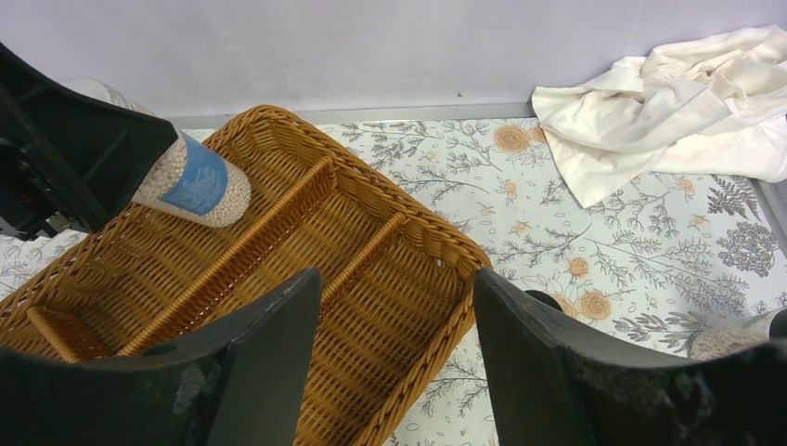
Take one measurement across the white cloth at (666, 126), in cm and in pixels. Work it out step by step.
Physical span: about 13.7 cm
Opposite edges: (656, 47), (673, 172)
Span in pixels = sqrt((673 - 656)^2 + (172 - 47)^2) = 126 px
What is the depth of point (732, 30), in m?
0.422
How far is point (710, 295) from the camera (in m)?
0.383
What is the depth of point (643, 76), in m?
0.448
